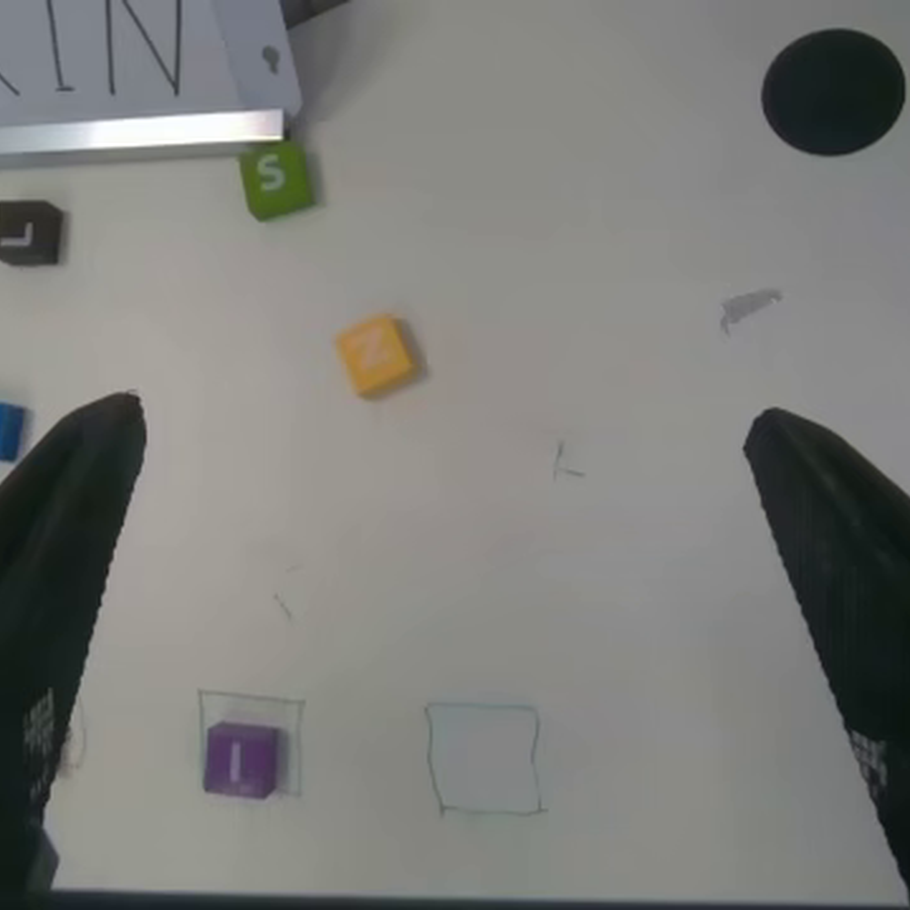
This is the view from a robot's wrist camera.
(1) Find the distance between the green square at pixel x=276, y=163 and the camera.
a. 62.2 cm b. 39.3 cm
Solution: b
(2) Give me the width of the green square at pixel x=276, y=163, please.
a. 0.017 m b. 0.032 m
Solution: b
